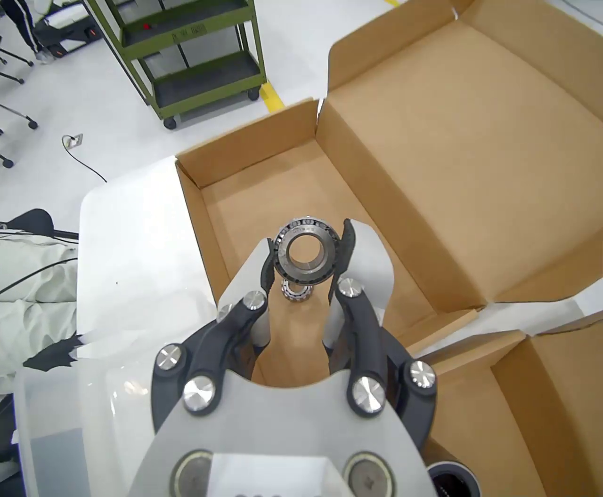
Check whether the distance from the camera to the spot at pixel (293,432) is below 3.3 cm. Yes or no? No
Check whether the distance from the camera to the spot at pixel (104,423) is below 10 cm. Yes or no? No
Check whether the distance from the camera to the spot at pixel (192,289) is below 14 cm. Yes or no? No
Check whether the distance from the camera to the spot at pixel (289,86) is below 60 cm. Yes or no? No
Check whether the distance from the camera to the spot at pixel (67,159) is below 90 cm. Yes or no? No
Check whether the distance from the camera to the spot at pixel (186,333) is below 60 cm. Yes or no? Yes
